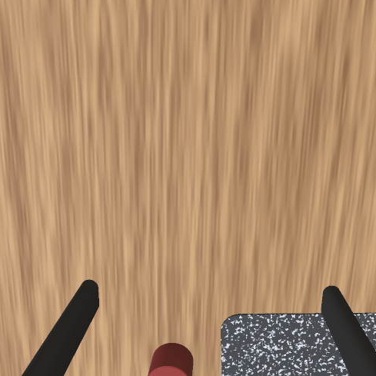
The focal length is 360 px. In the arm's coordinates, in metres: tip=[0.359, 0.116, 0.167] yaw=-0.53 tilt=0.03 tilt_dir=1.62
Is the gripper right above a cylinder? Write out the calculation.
Cylinder: at (171, 361)
Going straight down, the gripper lands at: (216, 186)
Gap right in the picture ≈ -0.027 m
Gap up in the picture ≈ -0.117 m
Picture right, in the arm's axes = (cos(yaw), sin(yaw)) = (cos(-0.53), sin(-0.53)) = (0.863, -0.506)
Picture up, in the arm's axes = (-sin(yaw), cos(yaw)) = (0.506, 0.863)
Move = gap right × picture right + gap up × picture up = -0.027 × (0.863, -0.506) + (-0.117) × (0.506, 0.863) = (-0.083, -0.087) m
New position = tip + move = (0.359, 0.116) + (-0.083, -0.087) = (0.276, 0.029) m
Length of the move = √((-0.083)² + (-0.087)²) = 0.120 m
Lined up (within 0.02 m)? 0.120 ≥ 0.02, so no
